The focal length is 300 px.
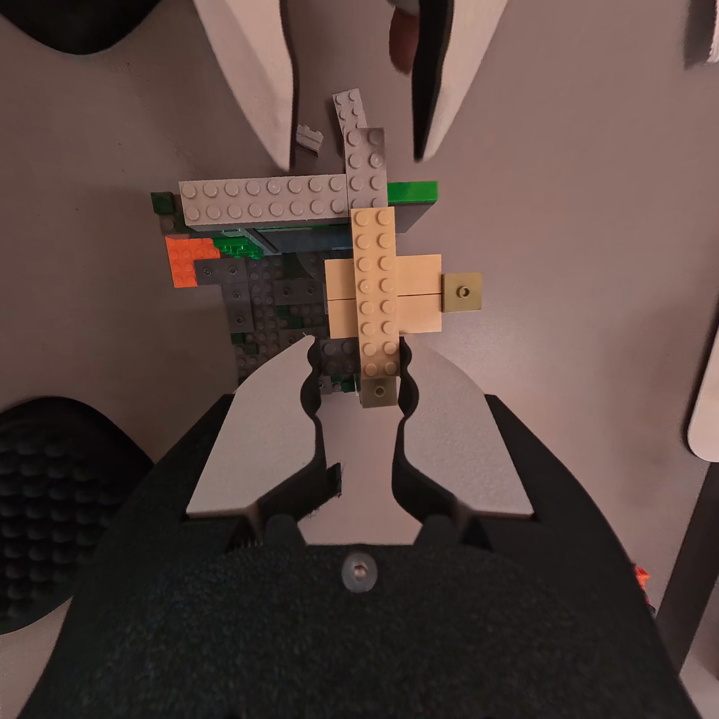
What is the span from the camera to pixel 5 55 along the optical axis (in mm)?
171

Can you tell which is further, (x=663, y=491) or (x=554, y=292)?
(x=663, y=491)

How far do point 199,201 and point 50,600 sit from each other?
0.299 meters

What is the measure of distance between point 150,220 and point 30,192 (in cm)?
7.0

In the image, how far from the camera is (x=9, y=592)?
0.211 m

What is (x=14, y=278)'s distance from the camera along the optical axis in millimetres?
193

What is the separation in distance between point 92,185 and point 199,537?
23.4cm

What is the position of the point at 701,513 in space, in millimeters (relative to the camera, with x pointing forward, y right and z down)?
(263, 298, 134)

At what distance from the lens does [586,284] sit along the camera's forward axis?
0.219m

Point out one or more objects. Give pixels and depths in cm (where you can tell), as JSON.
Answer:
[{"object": "orange scrap", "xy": [640, 579]}, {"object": "dark plates", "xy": [272, 311], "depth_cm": 19.9}]

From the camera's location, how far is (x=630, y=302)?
223 mm

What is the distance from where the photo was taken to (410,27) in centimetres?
10.6

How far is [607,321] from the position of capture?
225 mm

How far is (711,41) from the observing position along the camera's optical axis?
19.3cm

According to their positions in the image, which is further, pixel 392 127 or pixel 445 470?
pixel 392 127

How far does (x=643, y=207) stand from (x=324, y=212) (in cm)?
23.6

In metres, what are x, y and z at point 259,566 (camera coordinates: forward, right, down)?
(0.050, -0.017, 0.034)

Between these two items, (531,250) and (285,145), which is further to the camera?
(531,250)
